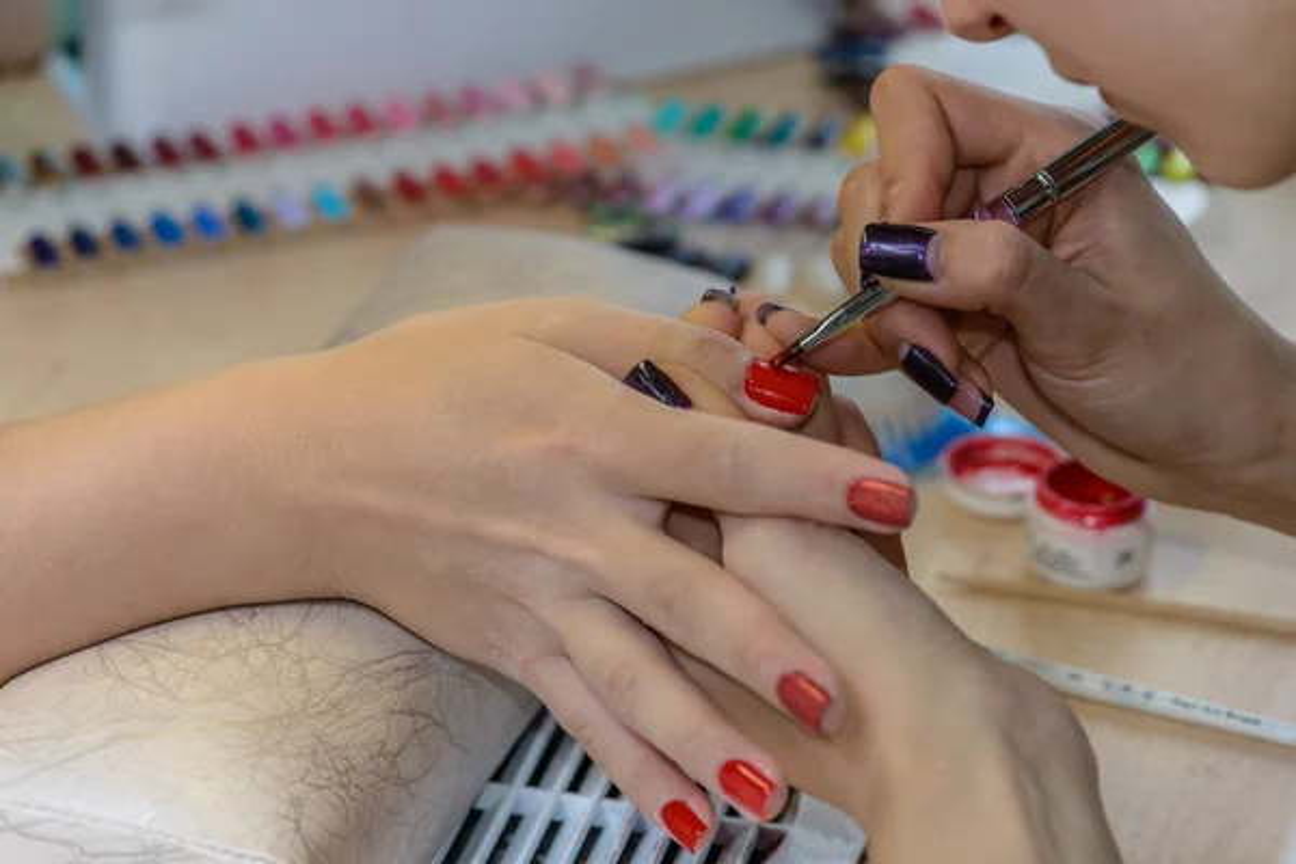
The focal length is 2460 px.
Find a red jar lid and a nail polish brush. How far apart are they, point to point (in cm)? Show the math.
Red jar lid: pixel (996, 471), depth ≈ 77.2 cm
Nail polish brush: pixel (1003, 212), depth ≈ 63.6 cm
Difference across the image ≈ 7.1 cm
Depth difference = 77.2 - 63.6 = 13.6 cm
Total distance = √(difference across the image² + depth difference²) = √(7.1² + 13.6²) = 15.3 cm
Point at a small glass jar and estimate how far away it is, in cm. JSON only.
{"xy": [1087, 530], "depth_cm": 70.8}
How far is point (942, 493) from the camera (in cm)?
77.5
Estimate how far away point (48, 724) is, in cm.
60.8
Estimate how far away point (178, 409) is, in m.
0.64
